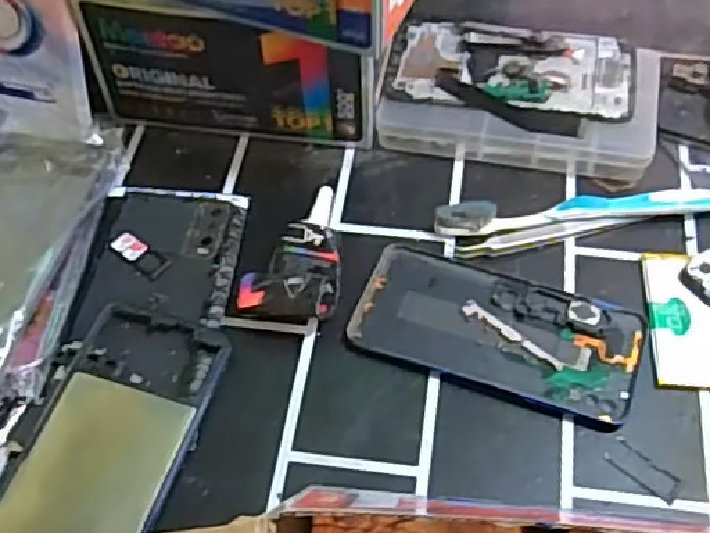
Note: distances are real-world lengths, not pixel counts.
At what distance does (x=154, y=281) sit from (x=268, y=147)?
127 mm

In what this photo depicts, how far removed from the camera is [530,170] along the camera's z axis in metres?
0.506

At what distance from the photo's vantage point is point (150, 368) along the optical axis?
419 millimetres

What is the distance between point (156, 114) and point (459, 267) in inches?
8.84

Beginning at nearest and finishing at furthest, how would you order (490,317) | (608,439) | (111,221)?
(608,439) → (490,317) → (111,221)

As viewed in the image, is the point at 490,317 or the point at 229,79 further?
the point at 229,79

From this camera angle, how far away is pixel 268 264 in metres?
0.462

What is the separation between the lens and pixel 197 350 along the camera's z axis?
424 millimetres

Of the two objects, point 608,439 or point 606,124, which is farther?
point 606,124

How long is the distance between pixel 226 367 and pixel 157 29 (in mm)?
203

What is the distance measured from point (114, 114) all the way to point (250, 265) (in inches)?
6.00

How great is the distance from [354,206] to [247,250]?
71 millimetres

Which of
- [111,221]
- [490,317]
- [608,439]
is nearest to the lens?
[608,439]

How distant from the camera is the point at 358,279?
45.7cm

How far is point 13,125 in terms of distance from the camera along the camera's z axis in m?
0.517

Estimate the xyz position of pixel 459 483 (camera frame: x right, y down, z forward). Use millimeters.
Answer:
(51, 107, 383)

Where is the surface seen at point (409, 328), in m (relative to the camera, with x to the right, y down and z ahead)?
(0.030, 0.035, 0.437)

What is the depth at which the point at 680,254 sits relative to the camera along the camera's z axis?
1.501 feet

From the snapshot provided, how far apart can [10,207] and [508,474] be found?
0.314 metres

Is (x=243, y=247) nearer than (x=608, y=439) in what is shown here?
No

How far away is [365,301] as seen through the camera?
44.8cm

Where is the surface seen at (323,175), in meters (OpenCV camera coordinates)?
(-0.020, -0.056, 0.513)

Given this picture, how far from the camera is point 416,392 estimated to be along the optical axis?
1.366 ft
